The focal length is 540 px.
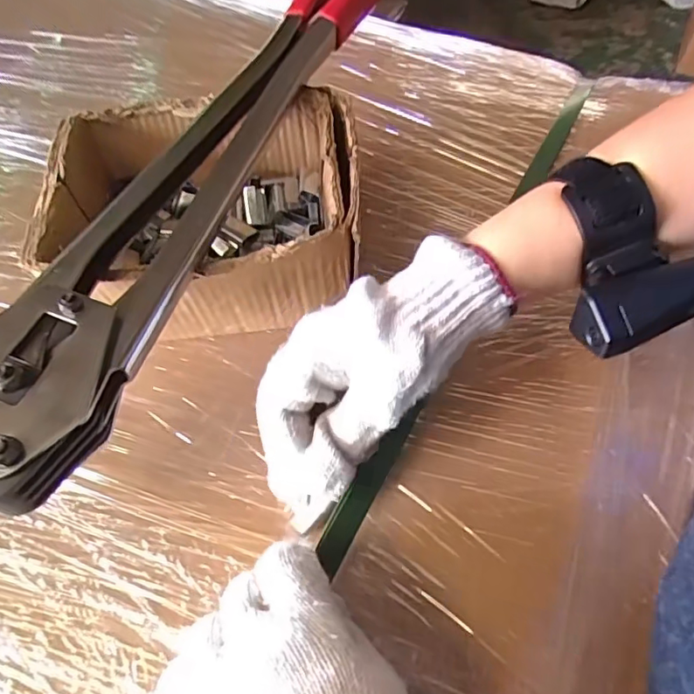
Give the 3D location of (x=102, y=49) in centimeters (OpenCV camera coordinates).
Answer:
(-27.5, -33.5, 61.2)

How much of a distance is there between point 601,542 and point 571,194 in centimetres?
18.4

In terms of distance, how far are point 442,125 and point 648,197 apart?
293 mm

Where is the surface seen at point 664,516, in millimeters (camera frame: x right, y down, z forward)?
(175, 93, 299)

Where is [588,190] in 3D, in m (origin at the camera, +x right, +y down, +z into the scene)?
(0.119, -0.077, 0.268)

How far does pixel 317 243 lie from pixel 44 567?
0.782 ft

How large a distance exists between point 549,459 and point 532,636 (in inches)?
3.83

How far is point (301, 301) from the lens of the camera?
1.197 ft

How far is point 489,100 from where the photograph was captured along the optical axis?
53.7cm

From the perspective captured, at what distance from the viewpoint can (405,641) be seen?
10.71 inches

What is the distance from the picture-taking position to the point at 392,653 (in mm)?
270

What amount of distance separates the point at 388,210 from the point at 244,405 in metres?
0.21

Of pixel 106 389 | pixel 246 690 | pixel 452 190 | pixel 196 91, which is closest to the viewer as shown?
pixel 246 690

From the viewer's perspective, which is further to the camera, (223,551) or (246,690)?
(223,551)

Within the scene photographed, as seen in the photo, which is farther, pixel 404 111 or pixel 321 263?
pixel 404 111

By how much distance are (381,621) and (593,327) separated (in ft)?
0.60

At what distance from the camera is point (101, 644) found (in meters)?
0.28

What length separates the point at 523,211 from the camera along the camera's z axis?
0.28 m

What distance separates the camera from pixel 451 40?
59.0 centimetres

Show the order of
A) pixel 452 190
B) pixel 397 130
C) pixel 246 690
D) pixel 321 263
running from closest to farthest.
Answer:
pixel 246 690, pixel 321 263, pixel 452 190, pixel 397 130

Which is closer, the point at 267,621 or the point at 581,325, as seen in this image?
the point at 267,621

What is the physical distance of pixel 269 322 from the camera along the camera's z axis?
0.38 metres

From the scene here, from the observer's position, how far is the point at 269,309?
367 millimetres
